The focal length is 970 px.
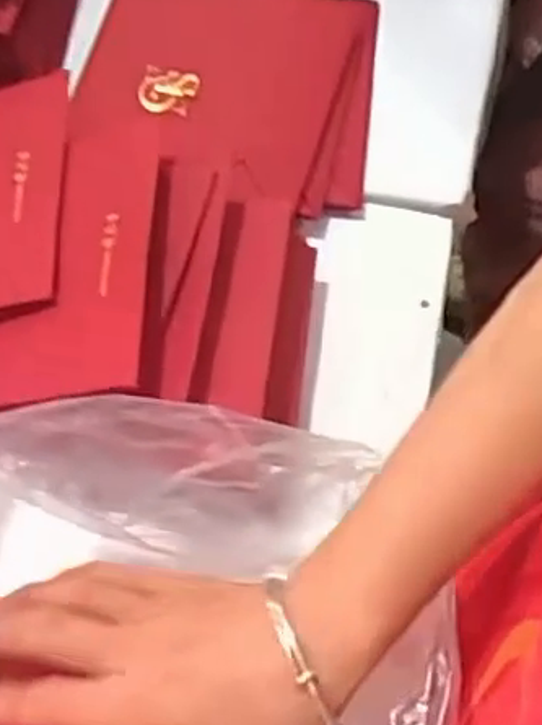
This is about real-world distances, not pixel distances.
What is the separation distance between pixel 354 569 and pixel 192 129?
0.302 metres

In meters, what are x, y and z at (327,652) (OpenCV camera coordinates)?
(0.019, 0.097, 0.315)

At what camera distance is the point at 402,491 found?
33.0 centimetres

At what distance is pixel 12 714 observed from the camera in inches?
13.11

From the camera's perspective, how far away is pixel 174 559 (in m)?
0.387

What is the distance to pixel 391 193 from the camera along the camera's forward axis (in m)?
0.557

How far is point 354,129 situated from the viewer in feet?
1.846

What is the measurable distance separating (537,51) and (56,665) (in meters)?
0.508

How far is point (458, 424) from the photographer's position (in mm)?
327

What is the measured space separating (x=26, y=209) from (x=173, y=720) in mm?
258

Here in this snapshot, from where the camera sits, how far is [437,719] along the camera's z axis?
0.332 meters

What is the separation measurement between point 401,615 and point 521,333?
0.099 meters

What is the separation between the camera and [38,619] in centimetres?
34.3

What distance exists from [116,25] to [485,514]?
1.230 feet

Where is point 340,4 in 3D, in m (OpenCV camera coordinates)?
(0.038, -0.202, 0.597)

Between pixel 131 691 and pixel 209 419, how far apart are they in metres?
0.105

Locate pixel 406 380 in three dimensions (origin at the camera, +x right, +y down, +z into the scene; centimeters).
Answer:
(7.2, 1.2, 53.4)

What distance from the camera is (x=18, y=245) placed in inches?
17.93
